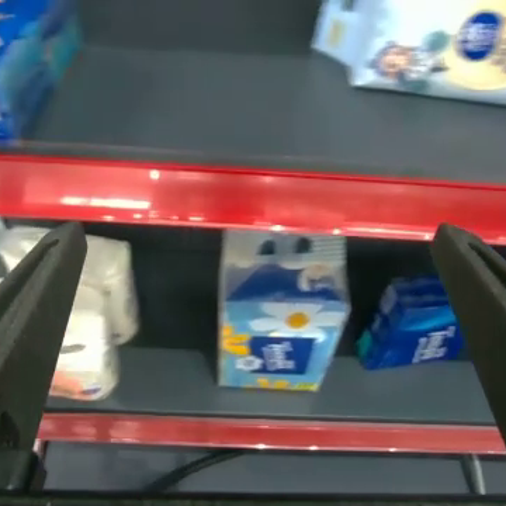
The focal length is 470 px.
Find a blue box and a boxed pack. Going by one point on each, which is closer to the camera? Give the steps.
Blue box: pixel (284, 283), depth ≈ 50.5 cm
Boxed pack: pixel (412, 335), depth ≈ 60.0 cm
Compare the depths: 50.5 < 60.0
Answer: blue box
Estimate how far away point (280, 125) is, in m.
0.325
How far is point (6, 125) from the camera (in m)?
0.274
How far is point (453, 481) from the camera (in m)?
0.926
